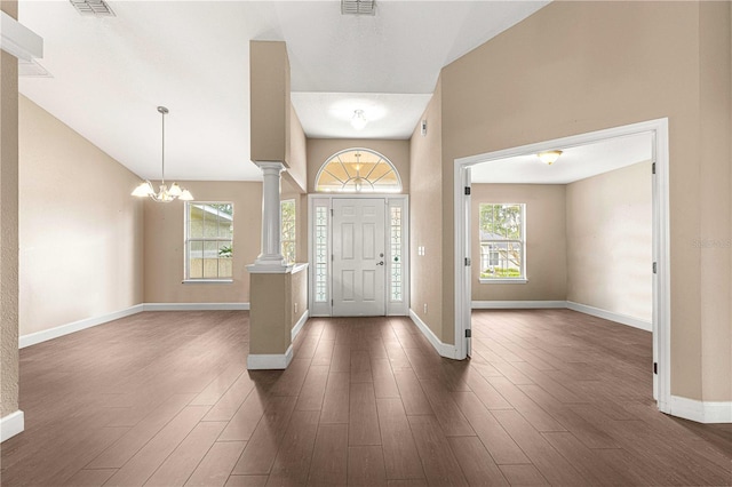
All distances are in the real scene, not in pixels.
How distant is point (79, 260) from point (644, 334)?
8455 mm

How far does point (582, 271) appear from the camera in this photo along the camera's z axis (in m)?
7.00

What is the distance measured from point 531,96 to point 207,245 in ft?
20.6

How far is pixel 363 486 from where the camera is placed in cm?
183

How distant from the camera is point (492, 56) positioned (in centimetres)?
366

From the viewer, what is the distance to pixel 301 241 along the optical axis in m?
6.41

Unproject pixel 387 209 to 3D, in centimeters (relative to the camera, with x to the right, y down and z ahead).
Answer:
(38, -61, 650)

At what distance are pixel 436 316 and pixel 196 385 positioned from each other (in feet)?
8.85

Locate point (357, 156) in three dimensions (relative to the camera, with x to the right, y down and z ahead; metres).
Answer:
(-0.16, -1.60, 6.60)

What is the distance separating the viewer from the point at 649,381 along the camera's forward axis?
3291 millimetres

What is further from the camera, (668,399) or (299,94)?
(299,94)

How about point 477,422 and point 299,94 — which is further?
point 299,94

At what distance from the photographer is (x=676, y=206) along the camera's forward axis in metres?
2.62

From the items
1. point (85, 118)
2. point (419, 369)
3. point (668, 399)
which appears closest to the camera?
point (668, 399)

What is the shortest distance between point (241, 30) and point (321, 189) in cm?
316

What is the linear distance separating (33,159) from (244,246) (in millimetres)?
3342

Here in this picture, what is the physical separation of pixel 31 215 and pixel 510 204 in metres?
7.92

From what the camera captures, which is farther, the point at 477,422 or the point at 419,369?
the point at 419,369

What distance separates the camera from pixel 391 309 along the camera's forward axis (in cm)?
648

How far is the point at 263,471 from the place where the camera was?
1.96 meters

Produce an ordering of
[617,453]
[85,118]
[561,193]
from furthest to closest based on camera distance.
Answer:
[561,193] → [85,118] → [617,453]

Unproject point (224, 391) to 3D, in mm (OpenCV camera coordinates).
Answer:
(-1211, 1270, 3092)

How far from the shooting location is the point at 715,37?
98.7 inches
